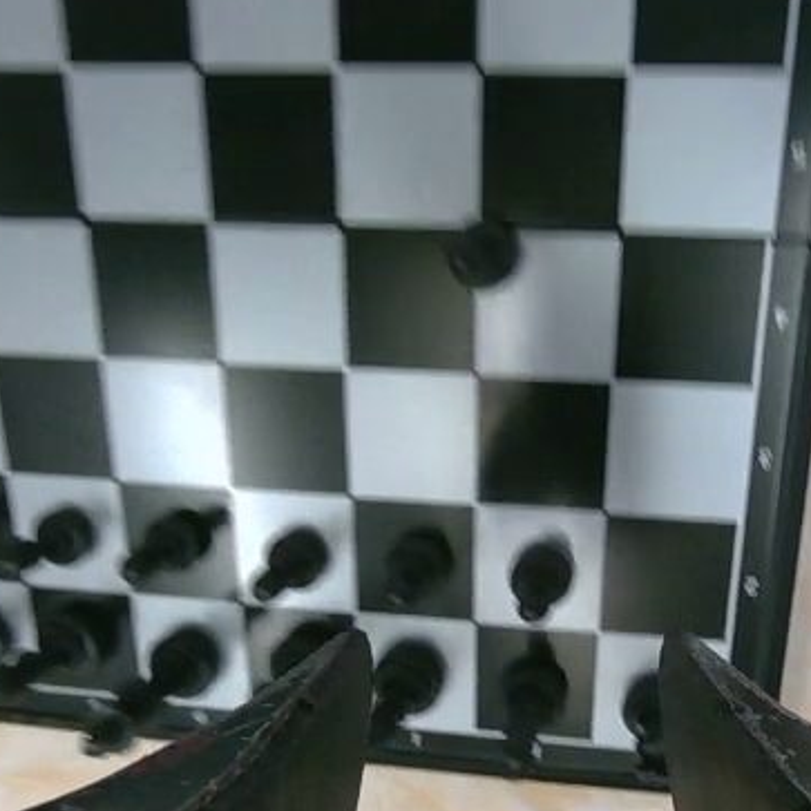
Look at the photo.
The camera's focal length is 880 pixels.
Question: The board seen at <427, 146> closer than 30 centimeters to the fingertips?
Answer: yes

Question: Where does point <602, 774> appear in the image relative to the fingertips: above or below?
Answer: below

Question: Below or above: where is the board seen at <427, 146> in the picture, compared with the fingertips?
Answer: above

